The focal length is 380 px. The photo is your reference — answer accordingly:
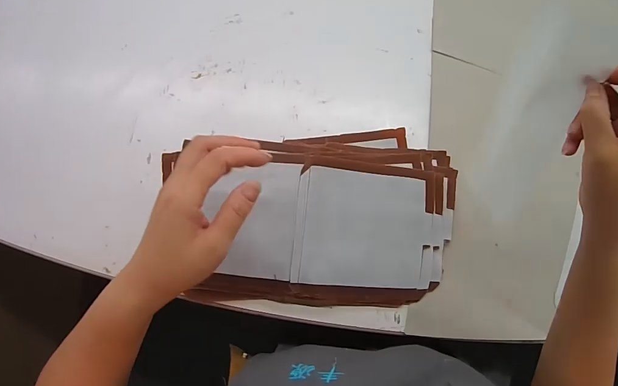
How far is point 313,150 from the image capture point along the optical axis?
1.141 feet

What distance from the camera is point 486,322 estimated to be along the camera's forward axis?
0.358 m

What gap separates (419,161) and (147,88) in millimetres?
295

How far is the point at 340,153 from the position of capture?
35.1 cm

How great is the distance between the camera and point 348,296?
1.093ft

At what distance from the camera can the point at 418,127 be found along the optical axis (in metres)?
0.381

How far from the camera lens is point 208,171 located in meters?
0.237

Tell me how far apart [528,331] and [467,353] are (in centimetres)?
10.8

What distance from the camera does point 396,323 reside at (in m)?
0.343

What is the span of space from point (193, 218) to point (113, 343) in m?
0.120

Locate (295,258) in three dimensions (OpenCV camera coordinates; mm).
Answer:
(-12, 58, 327)

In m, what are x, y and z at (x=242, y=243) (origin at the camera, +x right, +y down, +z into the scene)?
(-0.059, 0.045, 0.329)

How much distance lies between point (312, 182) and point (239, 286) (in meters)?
0.115

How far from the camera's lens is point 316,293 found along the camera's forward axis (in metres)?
0.329

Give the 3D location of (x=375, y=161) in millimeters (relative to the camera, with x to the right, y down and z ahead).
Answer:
(63, -30, 354)

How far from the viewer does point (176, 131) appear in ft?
1.181
